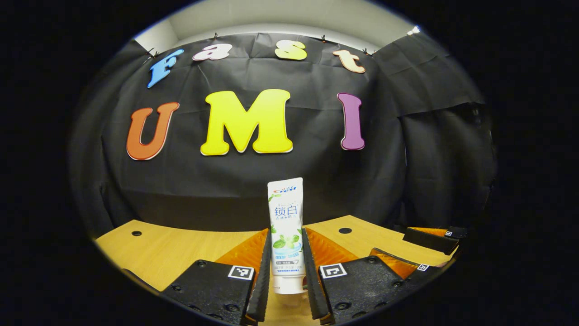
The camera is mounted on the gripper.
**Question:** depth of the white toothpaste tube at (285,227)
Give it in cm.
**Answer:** 12

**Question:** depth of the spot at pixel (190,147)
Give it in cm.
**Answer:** 45

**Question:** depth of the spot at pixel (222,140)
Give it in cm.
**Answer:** 49

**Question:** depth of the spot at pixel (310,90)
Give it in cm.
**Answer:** 57

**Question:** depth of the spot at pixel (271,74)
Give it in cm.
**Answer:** 53

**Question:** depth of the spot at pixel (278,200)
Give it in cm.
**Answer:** 14

